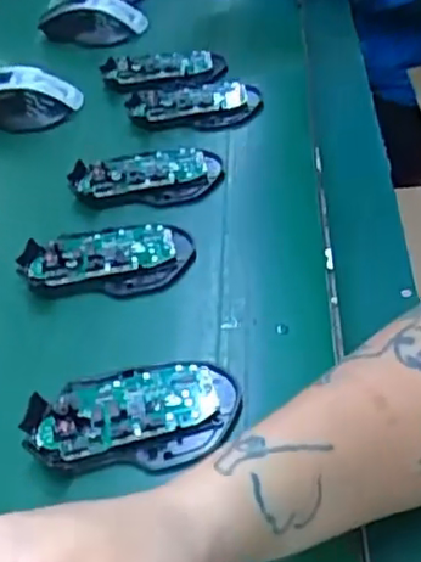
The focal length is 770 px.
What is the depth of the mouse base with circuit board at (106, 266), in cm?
52.0
